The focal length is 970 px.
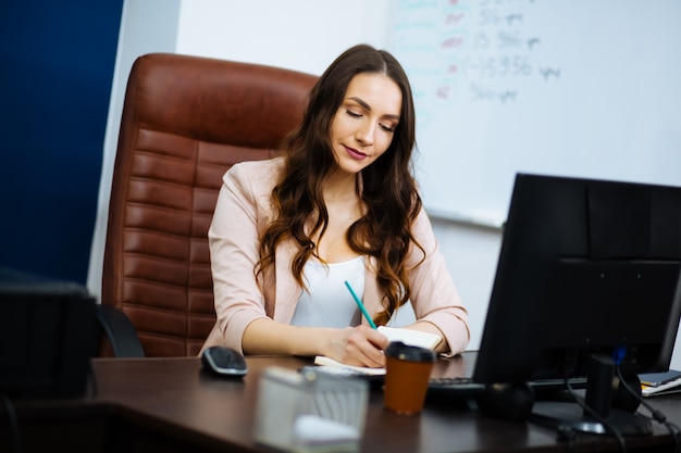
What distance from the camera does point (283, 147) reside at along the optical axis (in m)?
2.17

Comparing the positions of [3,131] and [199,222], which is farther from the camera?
[3,131]

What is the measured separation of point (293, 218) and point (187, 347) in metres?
0.46

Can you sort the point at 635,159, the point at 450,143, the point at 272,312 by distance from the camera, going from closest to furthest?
the point at 272,312
the point at 635,159
the point at 450,143

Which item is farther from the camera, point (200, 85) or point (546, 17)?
point (546, 17)

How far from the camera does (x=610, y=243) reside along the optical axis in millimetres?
1416

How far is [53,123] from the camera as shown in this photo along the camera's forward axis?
300 cm

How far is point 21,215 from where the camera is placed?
2984 millimetres

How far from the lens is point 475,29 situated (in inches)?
122

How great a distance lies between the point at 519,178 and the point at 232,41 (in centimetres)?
190

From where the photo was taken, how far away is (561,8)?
283 cm

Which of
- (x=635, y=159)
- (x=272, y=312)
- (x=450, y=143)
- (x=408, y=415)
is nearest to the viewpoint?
(x=408, y=415)

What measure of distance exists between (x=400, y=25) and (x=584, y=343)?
7.11 feet

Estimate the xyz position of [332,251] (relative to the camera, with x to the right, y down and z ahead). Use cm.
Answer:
(-2, 5, 208)

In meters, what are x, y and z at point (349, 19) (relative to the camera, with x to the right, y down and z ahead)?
(0.03, -0.72, 3.35)

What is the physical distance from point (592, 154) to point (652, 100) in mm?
233

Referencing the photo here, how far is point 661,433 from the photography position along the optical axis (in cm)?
148

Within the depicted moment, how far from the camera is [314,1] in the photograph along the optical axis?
325 cm

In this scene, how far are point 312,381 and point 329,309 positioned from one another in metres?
0.98

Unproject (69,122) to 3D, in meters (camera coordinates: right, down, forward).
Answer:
(-0.85, -0.33, 3.03)

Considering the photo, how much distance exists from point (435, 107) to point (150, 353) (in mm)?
1434

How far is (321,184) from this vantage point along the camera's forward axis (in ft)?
6.89

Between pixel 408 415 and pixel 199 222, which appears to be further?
pixel 199 222
